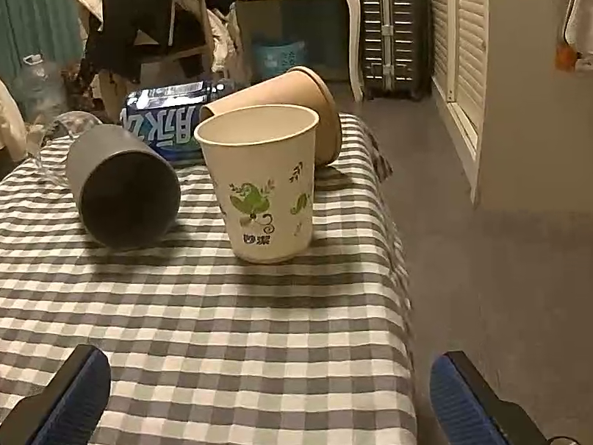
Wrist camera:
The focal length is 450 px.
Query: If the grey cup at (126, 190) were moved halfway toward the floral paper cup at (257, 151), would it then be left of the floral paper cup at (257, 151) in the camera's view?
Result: yes
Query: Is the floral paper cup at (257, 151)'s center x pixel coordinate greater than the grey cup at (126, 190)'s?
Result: yes
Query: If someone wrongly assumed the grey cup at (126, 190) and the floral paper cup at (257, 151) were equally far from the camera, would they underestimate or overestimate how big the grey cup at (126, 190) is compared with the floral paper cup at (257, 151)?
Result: underestimate
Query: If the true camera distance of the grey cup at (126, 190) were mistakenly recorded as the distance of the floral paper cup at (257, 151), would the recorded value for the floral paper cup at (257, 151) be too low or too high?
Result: too high
